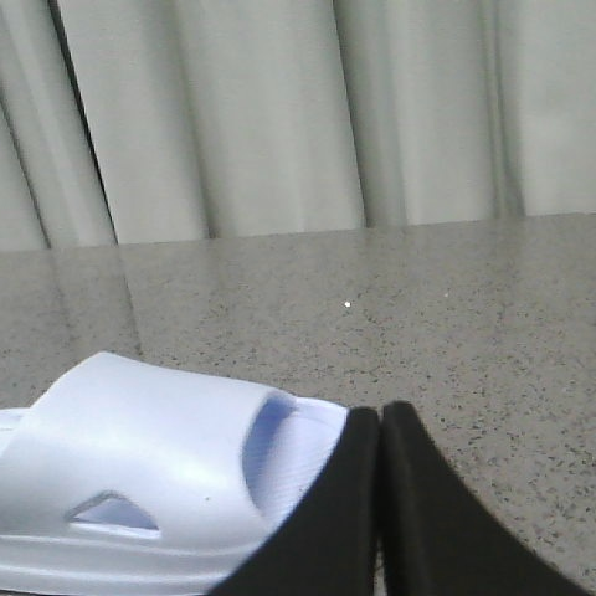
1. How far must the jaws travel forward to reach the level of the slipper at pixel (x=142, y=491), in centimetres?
7.0
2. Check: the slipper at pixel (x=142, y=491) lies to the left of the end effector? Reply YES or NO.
YES
